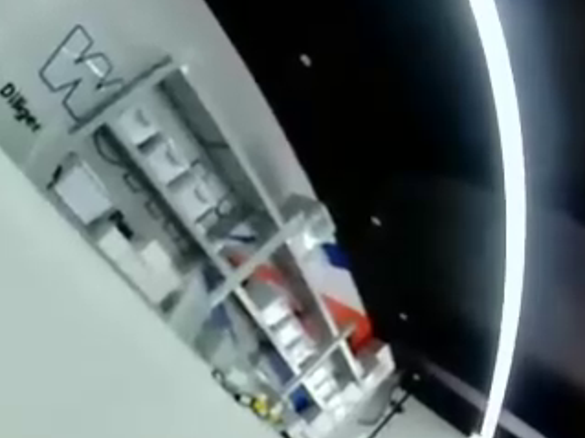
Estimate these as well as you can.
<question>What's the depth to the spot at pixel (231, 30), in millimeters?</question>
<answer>~3020mm</answer>
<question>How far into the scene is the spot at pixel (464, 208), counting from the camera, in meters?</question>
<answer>~2.863m</answer>
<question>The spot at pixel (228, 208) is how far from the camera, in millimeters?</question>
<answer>~3597mm</answer>
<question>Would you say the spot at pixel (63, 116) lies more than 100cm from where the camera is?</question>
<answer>yep</answer>
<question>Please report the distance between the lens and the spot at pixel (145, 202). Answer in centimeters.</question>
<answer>~299.0cm</answer>
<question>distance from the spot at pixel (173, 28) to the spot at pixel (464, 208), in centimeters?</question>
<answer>~260.2cm</answer>
